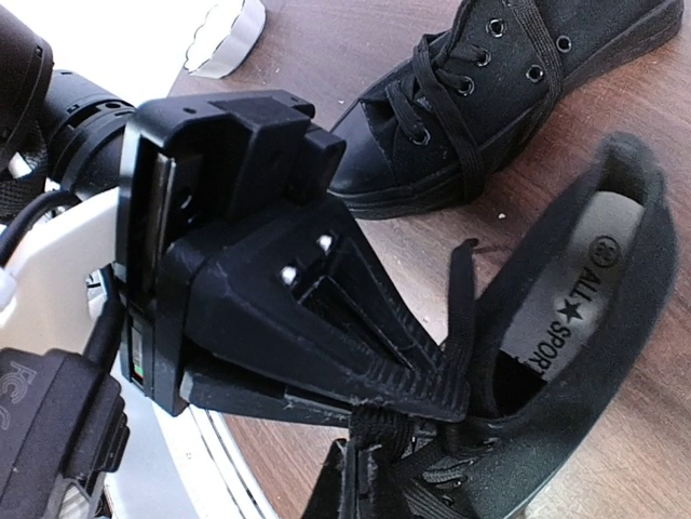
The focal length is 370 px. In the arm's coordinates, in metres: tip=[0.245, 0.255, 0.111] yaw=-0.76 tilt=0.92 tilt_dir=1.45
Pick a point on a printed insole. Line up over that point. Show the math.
Printed insole: at (559, 314)
Spot straight below the gripper: (404, 437)
Error right in the image ≈ 0.048 m
Error up in the image ≈ 0.040 m
Image right, in the arm's axes = (cos(yaw), sin(yaw)) = (cos(-0.76), sin(-0.76)) = (0.725, -0.689)
Image up, in the arm's axes = (-sin(yaw), cos(yaw)) = (0.689, 0.725)
Move = error right × image right + error up × image up = 0.048 × (0.725, -0.689) + 0.040 × (0.689, 0.725) = (0.062, -0.004) m
New position = tip + move = (0.245, 0.255) + (0.062, -0.004) = (0.307, 0.251) m
Length of the move = √(0.062² + (-0.004)²) = 0.062 m
Lined up already (within 0.02 m)? 0.062 ≥ 0.02, so no
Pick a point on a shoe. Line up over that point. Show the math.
Shoe: at (451, 116)
Spot straight below the gripper: (404, 437)
Error right in the image ≈ 0.018 m
Error up in the image ≈ 0.130 m
Image right, in the arm's axes = (cos(yaw), sin(yaw)) = (cos(-0.76), sin(-0.76)) = (0.725, -0.689)
Image up, in the arm's axes = (-sin(yaw), cos(yaw)) = (0.689, 0.725)
Move = error right × image right + error up × image up = 0.018 × (0.725, -0.689) + 0.130 × (0.689, 0.725) = (0.103, 0.082) m
New position = tip + move = (0.245, 0.255) + (0.103, 0.082) = (0.348, 0.337) m
Length of the move = √(0.103² + 0.082²) = 0.132 m
Lined up already (within 0.02 m)? 0.132 ≥ 0.02, so no
